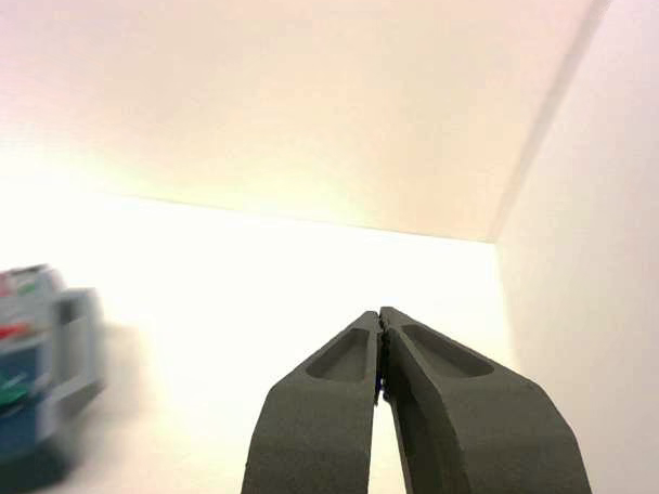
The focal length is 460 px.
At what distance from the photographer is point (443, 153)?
64.2 centimetres

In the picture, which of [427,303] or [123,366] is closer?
[123,366]

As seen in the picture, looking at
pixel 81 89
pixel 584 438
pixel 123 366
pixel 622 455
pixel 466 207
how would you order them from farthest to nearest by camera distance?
pixel 466 207 → pixel 81 89 → pixel 123 366 → pixel 584 438 → pixel 622 455

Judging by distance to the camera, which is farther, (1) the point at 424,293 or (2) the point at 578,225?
(1) the point at 424,293

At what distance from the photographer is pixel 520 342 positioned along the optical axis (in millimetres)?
581

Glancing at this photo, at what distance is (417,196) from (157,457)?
1.578 ft

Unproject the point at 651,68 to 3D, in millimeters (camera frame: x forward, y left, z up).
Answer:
(402, -292, 162)

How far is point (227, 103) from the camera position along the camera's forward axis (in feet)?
2.004

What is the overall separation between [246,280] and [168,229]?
0.156 metres

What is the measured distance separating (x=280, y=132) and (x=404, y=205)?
0.219 metres

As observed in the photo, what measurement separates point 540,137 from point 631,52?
16.7 cm

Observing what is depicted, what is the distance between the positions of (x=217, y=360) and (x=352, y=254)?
26.1 cm

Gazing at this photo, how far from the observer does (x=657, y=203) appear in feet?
1.244

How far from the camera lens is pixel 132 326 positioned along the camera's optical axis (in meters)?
0.586

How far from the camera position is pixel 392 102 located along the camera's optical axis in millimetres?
594

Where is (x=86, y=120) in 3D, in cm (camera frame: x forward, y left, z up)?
(64.4, 33.3, 17.4)

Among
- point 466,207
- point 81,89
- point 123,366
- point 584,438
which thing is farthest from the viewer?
point 466,207

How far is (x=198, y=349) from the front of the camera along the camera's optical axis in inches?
22.50

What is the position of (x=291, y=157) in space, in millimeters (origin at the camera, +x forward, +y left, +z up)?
(663, 54, 128)

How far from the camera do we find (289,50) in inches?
21.87

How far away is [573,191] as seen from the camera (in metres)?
0.500

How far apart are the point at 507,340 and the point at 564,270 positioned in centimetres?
15.3

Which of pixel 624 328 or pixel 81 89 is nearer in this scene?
pixel 624 328
